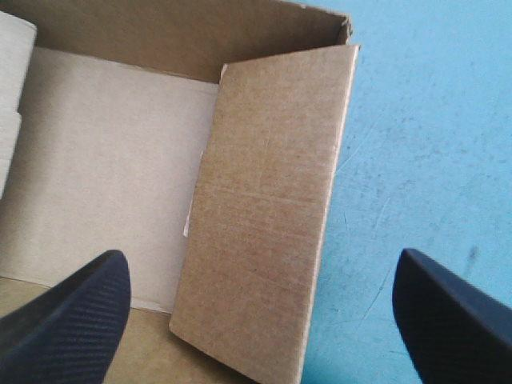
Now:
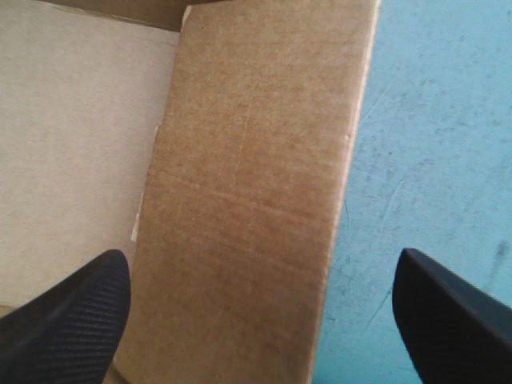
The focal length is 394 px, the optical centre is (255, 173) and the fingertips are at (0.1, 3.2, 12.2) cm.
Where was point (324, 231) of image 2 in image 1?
[319, 209]
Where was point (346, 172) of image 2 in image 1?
[333, 169]
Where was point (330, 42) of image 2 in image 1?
[323, 85]
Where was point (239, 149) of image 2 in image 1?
[262, 161]
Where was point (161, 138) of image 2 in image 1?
[205, 160]
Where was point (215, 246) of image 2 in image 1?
[246, 229]
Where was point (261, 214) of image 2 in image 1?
[278, 204]
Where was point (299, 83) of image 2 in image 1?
[303, 114]
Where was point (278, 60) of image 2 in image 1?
[289, 99]
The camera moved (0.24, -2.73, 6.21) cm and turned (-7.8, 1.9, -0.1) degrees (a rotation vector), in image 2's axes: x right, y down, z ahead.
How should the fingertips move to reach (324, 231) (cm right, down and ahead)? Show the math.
In image 1: (319, 209)
Lens distortion: small
Without the rotation = (319, 209) rotated by (7.8, -1.9, 0.1) degrees = (305, 155)
Disparity in y = 155 − 231 = -76 px
Pixels from centre = 155 − 173 = -18 px
Depth = (focal length × move down − pixels from centre × move ahead) / disparity = (394 × (-2.73) − (-18) × 6.21) / (-76) = (-1075.62 − (-111.78)) / (-76) = -963.84 / (-76) = 12.7 cm
Right of the camera = (x − centre x) × depth / focal length = (324 − 255) × 12.7 / 394 = 2.2 cm
Down from the camera = (y − centre y) × depth / focal length = (231 − 173) × 12.7 / 394 = 1.9 cm
From the fingertips = (right, down, depth) − fingertips = (2.2, 1.9, 12.7) − (0.1, 3.2, 12.2) = (2.1, -1.3, 0.5) cm
Between the fingers? maybe
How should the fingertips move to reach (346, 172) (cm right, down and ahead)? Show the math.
In image 1: (333, 169)
Lens distortion: small
Without the rotation = (333, 169) rotated by (7.8, -1.9, 0.1) degrees = (320, 115)
Disparity in y = 115 − 172 = -57 px
Pixels from centre = 115 − 173 = -58 px
Depth = (focal length × move down − pixels from centre × move ahead) / disparity = (394 × (-2.73) − (-58) × 6.21) / (-57) = (-1075.62 − (-360.18)) / (-57) = -715.44 / (-57) = 12.6 cm
Right of the camera = (x − centre x) × depth / focal length = (346 − 255) × 12.6 / 394 = 2.9 cm
Down from the camera = (y − centre y) × depth / focal length = (172 − 173) × 12.6 / 394 = 0.0 cm
From the fingertips = (right, down, depth) − fingertips = (2.9, 0.0, 12.6) − (0.1, 3.2, 12.2) = (2.8, -3.2, 0.4) cm
Between the fingers? no
